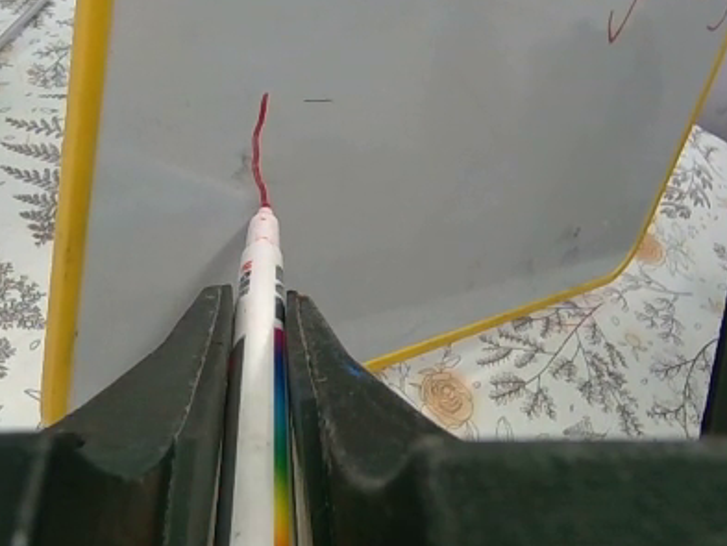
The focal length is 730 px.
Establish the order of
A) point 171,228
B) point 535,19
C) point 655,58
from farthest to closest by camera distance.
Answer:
1. point 655,58
2. point 535,19
3. point 171,228

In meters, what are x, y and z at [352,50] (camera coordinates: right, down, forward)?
(-0.003, -0.060, 0.192)

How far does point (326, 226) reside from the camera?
22.1cm

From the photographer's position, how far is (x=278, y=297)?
0.465ft

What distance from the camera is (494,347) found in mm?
379

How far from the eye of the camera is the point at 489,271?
318 mm

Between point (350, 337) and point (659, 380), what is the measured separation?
22.2cm

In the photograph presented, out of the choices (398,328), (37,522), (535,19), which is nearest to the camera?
(37,522)

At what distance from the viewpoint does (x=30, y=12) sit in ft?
1.356

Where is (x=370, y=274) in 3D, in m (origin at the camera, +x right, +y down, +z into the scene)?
(0.002, 0.000, 0.253)

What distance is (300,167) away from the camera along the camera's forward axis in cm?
19.9

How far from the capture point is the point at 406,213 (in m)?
0.250

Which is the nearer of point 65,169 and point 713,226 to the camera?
point 65,169

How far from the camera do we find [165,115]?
157mm

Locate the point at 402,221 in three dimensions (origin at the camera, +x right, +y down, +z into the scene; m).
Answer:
(0.013, -0.018, 0.250)

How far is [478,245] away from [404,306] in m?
0.043

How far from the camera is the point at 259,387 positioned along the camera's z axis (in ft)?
0.364

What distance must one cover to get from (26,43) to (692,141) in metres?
0.531

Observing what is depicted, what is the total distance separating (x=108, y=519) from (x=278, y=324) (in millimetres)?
86

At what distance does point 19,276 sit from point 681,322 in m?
0.370

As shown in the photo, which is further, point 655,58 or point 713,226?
point 713,226

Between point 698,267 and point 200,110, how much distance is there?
42.8cm

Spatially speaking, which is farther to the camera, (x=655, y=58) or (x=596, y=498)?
(x=655, y=58)
